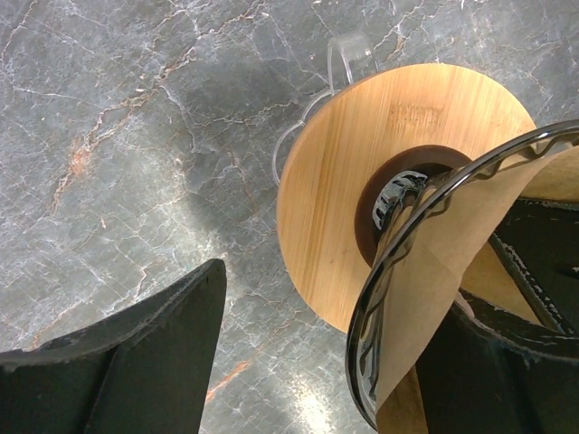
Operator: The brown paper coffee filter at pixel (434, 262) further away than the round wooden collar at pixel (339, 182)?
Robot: No
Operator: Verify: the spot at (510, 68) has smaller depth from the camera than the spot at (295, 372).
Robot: Yes
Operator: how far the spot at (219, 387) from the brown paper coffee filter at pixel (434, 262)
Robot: 236 mm
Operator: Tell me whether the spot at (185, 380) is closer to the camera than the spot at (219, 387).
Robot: Yes
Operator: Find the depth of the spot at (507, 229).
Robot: 123 mm
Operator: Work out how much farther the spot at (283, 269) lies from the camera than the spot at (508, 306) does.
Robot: 148 mm
